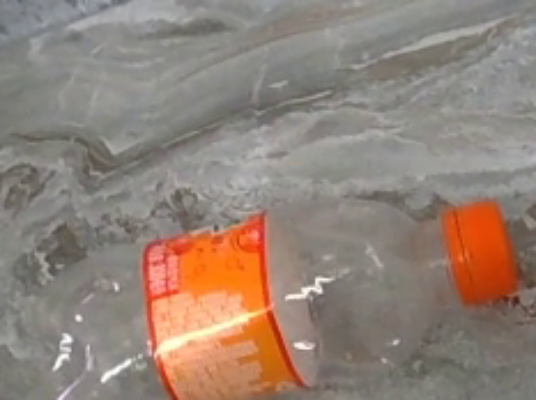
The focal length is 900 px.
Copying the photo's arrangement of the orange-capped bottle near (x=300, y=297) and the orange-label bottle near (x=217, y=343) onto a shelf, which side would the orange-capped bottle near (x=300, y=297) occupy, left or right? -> right
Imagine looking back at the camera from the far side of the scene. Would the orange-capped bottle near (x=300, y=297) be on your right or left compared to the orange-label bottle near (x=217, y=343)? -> left
